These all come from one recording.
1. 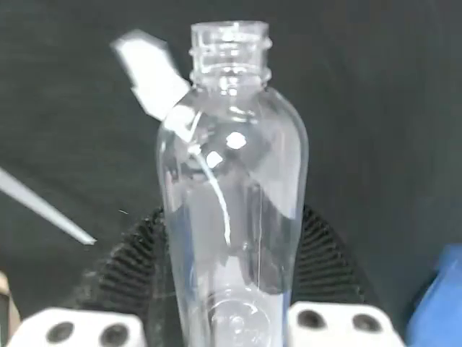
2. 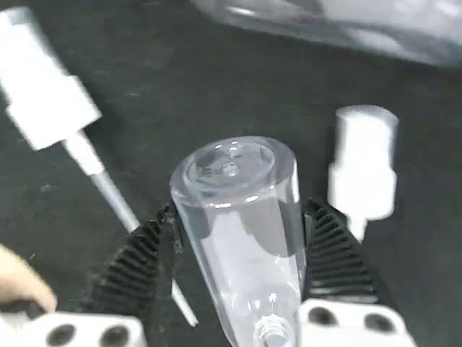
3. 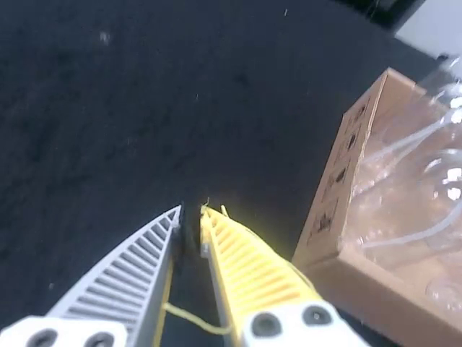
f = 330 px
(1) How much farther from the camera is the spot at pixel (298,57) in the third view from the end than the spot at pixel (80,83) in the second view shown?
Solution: 0.078 metres
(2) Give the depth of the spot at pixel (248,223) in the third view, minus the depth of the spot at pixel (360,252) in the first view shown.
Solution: -0.072 metres
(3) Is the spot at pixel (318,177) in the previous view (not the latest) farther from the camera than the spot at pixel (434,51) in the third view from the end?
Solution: No
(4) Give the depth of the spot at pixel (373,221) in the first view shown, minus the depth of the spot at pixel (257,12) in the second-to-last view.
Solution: 0.149 metres
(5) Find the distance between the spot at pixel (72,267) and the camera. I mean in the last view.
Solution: ~0.155 metres
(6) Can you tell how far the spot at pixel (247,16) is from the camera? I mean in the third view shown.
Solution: ~0.296 metres
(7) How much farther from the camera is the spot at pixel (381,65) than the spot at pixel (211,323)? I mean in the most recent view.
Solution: ~0.157 metres
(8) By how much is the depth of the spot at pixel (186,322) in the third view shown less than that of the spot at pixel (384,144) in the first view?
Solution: 0.075 metres
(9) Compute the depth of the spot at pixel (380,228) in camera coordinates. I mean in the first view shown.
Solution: ~0.261 metres
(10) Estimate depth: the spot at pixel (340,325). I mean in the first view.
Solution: ~0.076 metres
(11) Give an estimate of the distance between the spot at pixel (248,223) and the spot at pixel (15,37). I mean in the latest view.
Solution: ~0.190 metres
